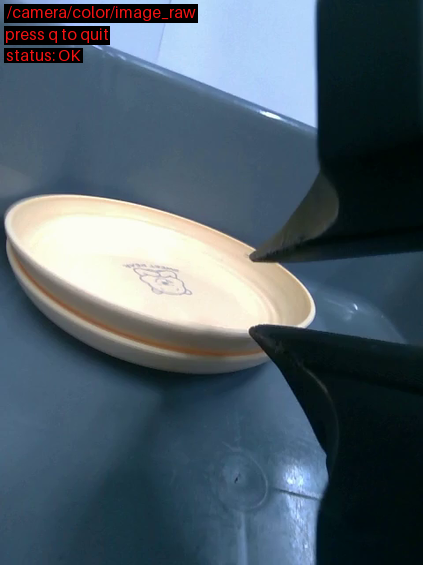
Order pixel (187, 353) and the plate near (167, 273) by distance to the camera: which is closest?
Pixel (187, 353)
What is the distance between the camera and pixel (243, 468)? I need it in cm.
~14.6 centimetres
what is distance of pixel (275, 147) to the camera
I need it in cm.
~30.3 centimetres
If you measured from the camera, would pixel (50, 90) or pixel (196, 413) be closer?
Pixel (196, 413)
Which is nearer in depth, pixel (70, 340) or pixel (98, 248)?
Pixel (70, 340)
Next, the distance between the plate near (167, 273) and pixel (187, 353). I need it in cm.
~11.1 centimetres
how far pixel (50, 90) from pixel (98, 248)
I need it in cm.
~11.1 centimetres
